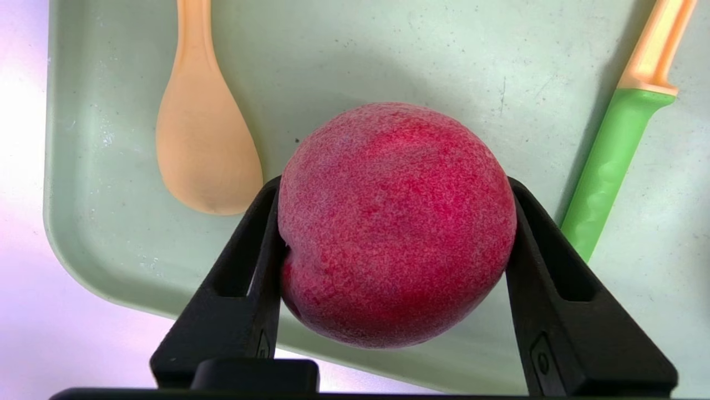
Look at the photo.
d(the peach @ x=396, y=222, point x=21, y=100): 16.3 centimetres
camera range to the peach @ x=396, y=222: 8.0 centimetres
point x=237, y=380 camera distance: 5.9 centimetres
camera-to-point x=672, y=303 distance: 15.5 centimetres
lens-to-point x=21, y=100 distance: 14.3 centimetres
camera-to-point x=297, y=160 distance: 9.6 centimetres
point x=526, y=248 camera depth: 9.0 centimetres
point x=297, y=160 to point x=160, y=37 straight line: 8.3 centimetres
